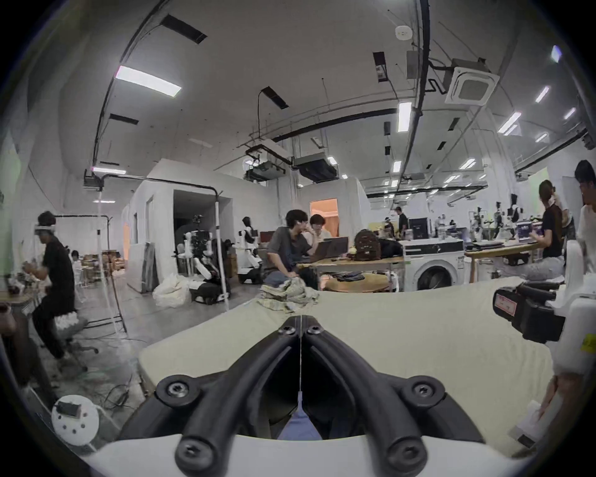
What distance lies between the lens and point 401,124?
3.062 meters

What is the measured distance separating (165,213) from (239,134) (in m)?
4.463

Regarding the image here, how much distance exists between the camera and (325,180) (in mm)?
6537

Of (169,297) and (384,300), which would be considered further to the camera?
(169,297)

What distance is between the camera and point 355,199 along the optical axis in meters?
6.186

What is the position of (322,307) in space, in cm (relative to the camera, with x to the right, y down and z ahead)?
(13.4, 38.5, 93.8)

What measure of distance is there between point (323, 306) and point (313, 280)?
0.962 m

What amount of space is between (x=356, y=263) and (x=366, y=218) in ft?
19.896

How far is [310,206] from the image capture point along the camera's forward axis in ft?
22.185

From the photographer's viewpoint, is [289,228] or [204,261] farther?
[204,261]

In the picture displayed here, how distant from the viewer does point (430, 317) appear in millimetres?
602

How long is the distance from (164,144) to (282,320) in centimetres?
797.7

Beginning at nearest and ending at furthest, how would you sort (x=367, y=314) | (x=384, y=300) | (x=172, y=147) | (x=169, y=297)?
(x=367, y=314)
(x=384, y=300)
(x=169, y=297)
(x=172, y=147)

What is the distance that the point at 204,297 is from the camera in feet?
8.211

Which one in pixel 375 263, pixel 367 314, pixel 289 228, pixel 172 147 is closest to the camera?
pixel 367 314

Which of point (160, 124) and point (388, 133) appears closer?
point (160, 124)

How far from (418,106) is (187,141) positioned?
7.697 meters

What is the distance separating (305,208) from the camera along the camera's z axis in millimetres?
6838

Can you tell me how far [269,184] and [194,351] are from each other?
6.737m

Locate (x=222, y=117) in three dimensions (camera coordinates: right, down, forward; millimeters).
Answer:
(-2577, -4104, 4714)

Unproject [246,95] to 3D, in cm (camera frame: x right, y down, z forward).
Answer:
(-151.5, -416.9, 386.8)

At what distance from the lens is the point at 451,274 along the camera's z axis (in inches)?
44.77

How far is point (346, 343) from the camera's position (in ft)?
1.829
